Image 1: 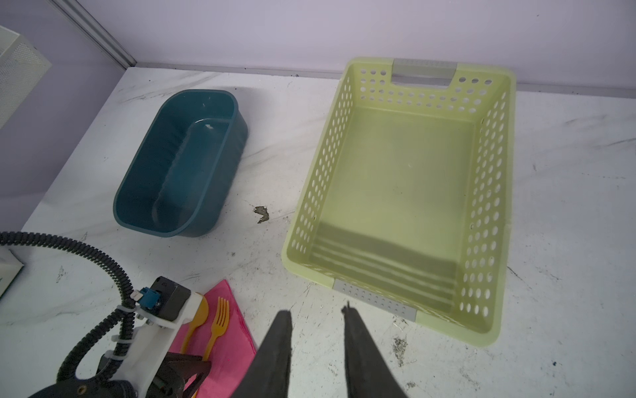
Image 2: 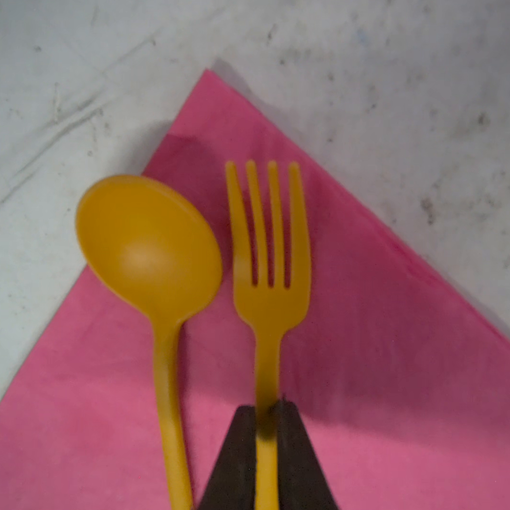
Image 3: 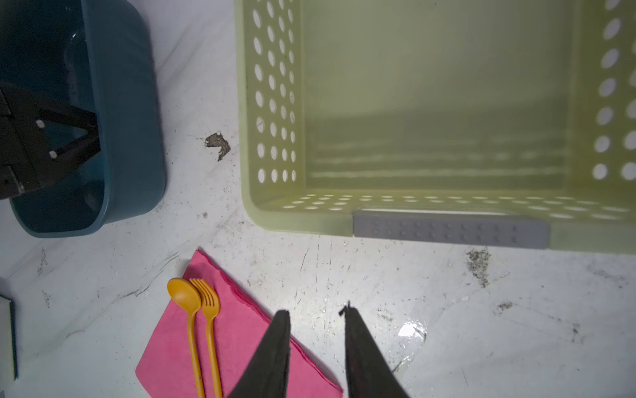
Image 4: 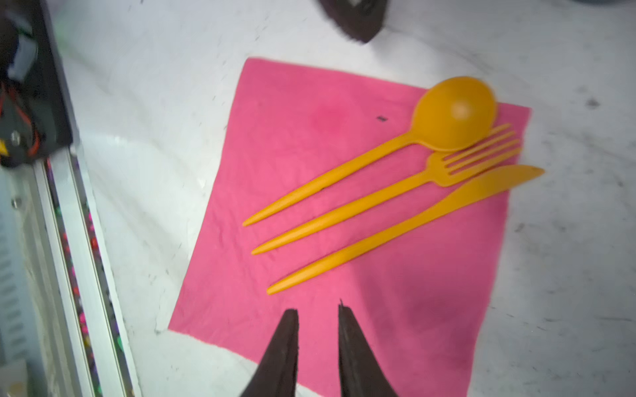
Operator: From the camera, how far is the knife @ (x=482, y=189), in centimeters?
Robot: 13.9 cm.
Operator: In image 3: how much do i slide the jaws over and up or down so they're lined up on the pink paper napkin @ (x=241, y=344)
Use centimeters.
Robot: 7.5 cm left and 15.4 cm down.
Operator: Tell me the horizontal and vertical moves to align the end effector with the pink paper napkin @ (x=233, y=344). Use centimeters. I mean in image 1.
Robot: 10.6 cm left and 22.0 cm down.
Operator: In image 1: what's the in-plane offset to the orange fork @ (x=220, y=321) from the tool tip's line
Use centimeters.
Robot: 12.9 cm left and 20.7 cm down.
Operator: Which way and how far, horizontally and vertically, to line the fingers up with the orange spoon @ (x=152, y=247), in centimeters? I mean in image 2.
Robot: 2.8 cm left and 4.7 cm up.
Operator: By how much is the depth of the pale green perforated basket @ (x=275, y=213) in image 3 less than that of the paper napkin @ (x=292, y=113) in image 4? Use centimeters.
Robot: 4.0 cm.
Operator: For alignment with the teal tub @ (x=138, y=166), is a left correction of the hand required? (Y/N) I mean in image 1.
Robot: Y.
